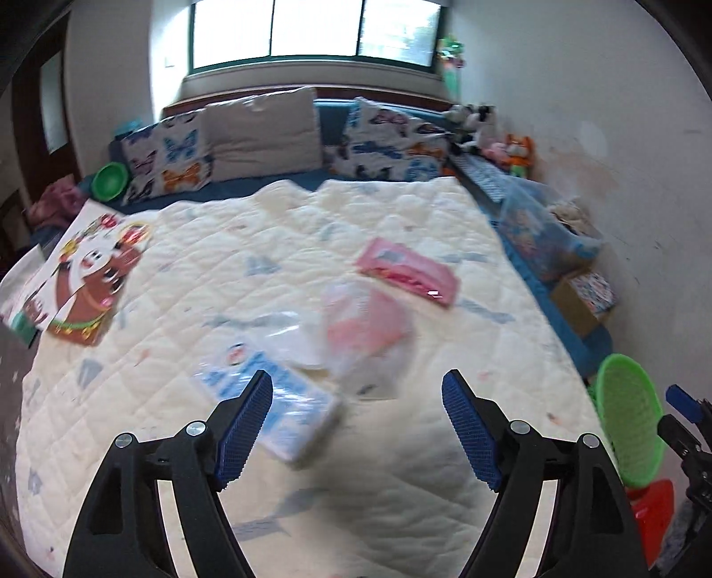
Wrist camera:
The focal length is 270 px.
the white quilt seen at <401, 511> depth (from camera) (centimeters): 17.3
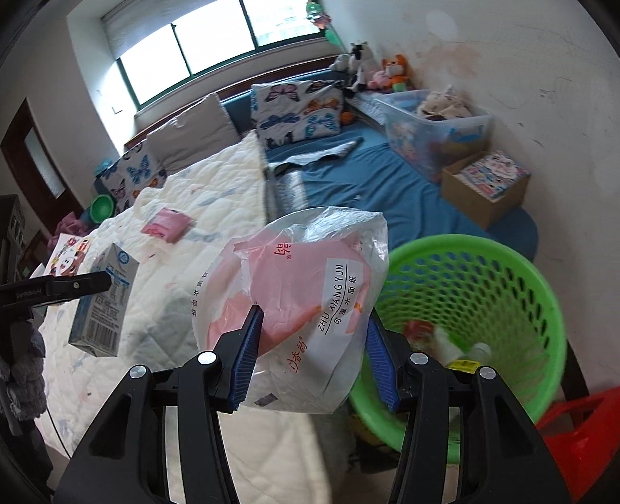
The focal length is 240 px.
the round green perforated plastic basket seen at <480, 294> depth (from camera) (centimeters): 29.9
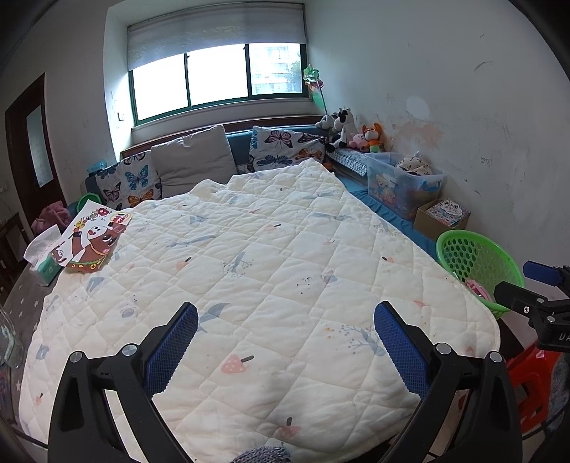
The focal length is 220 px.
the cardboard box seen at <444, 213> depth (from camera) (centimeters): 87.2
